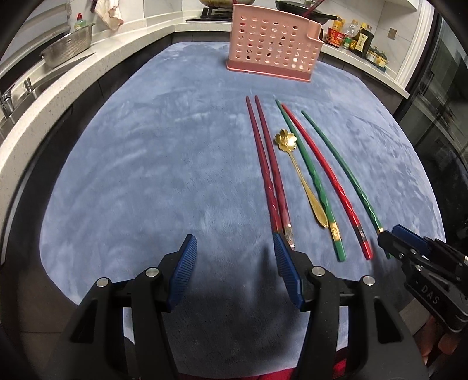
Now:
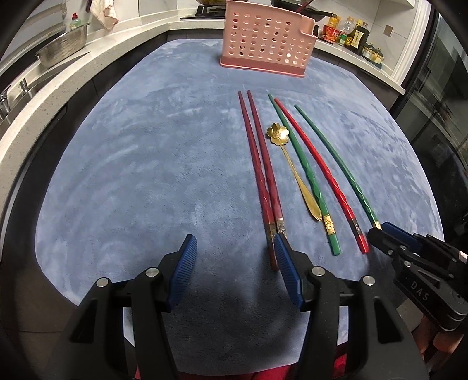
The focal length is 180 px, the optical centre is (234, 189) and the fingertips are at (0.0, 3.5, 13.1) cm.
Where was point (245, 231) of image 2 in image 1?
[253, 237]
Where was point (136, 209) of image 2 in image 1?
[144, 215]
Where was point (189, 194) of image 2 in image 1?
[199, 200]
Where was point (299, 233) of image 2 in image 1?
[306, 239]
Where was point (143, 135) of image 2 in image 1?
[150, 140]
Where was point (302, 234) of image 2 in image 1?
[309, 241]
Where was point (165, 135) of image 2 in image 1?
[174, 140]
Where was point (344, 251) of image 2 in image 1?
[349, 257]
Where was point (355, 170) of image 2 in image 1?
[360, 177]
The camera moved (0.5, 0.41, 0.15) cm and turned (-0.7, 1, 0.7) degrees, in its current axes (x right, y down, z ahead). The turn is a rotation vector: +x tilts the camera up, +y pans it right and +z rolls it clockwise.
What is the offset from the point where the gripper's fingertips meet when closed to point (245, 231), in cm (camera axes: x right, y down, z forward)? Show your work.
In image 1: (253, 237)
Lens distortion: small
Corrected for the turn = (253, 237) rotated by (0.7, -1, -0.7) degrees = (250, 234)
Disparity in x = 250 − 245 = 5 px, too small to triangulate
Depth ≈ 14.5 cm
Right of the camera = (x − centre x) × depth / focal length = (245 − 234) × 14.5 / 180 = 0.9 cm
Down from the camera = (y − centre y) × depth / focal length = (231 − 189) × 14.5 / 180 = 3.4 cm
Offset = (right, down, depth) − fingertips = (0.9, 3.4, 14.5) − (0.0, 3.5, 13.1) = (0.9, -0.1, 1.4) cm
Between the fingers? maybe
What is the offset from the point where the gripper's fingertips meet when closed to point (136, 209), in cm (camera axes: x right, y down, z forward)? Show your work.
In image 1: (144, 215)
Lens distortion: too large to triangulate
Depth ≈ 14.2 cm
Right of the camera ≈ -8.7 cm
Down from the camera ≈ 1.8 cm
Offset = (right, down, depth) − fingertips = (-8.7, 1.8, 14.2) − (0.0, 3.5, 13.1) = (-8.7, -1.7, 1.1) cm
Between the fingers? no
